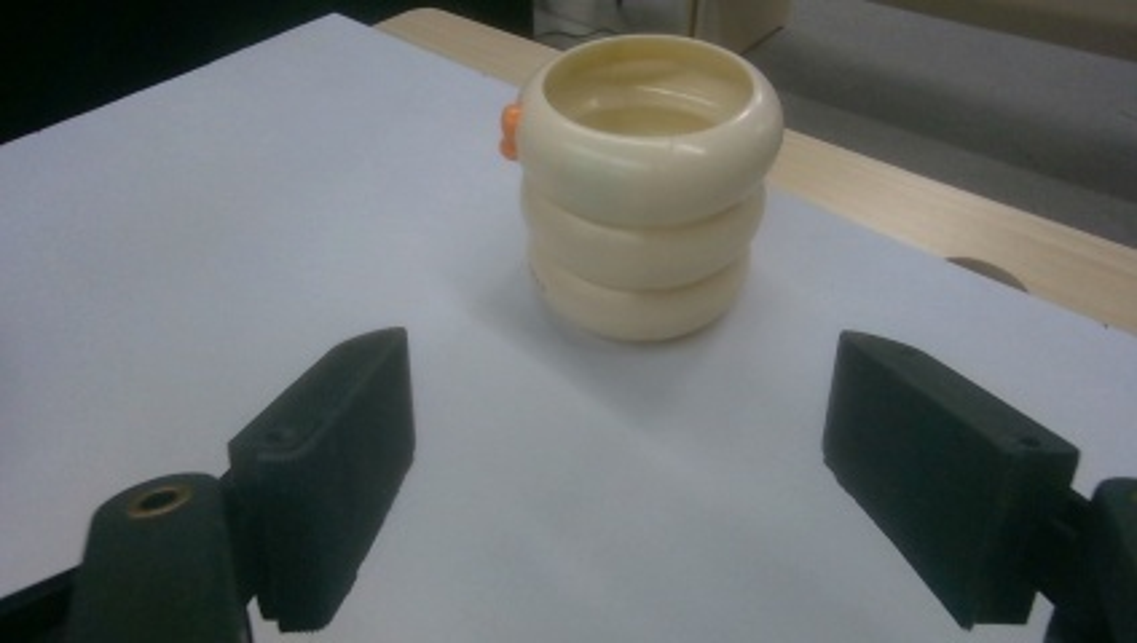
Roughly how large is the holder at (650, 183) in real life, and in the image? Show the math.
Actual span ≈ 12.9 cm
Edges: (643, 36), (643, 341)
Span in pixels = 341 - 36 = 305 px
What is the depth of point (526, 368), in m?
0.262
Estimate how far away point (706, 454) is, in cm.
23.3
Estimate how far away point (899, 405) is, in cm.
8.2
